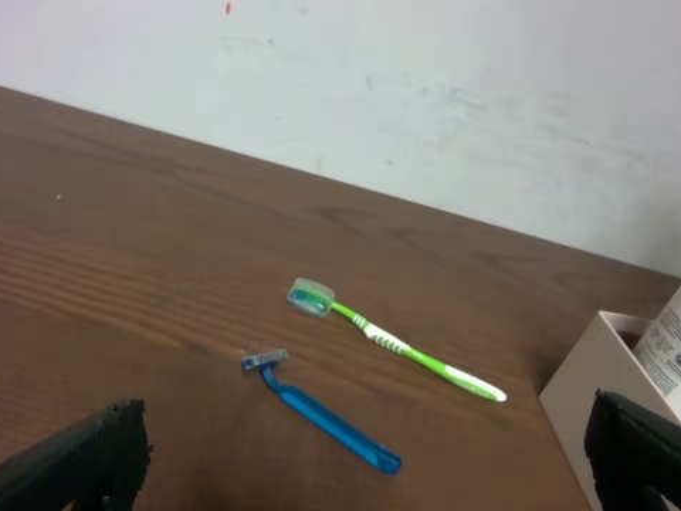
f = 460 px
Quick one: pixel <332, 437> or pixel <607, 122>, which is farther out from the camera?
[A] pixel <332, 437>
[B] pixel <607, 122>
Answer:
B
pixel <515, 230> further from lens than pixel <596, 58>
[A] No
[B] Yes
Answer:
B
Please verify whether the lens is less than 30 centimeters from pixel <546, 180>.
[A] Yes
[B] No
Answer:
B
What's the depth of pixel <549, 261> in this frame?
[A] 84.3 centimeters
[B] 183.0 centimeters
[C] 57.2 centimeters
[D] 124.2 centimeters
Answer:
C
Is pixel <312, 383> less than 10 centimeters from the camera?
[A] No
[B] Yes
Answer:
A
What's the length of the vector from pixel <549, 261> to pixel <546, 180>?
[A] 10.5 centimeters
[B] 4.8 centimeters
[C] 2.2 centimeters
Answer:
A
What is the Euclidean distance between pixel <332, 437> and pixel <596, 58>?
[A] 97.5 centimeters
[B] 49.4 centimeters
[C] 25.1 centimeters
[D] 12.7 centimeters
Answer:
B
